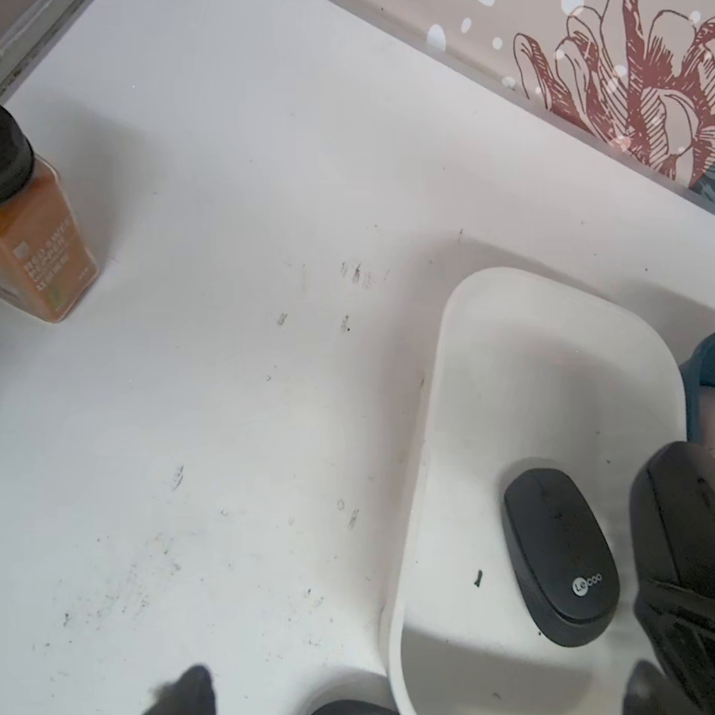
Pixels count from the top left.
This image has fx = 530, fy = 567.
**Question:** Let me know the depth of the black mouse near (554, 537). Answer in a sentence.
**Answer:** Measured from the camera, the black mouse near (554, 537) is 31.3 cm away.

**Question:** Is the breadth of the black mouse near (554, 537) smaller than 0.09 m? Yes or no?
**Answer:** yes

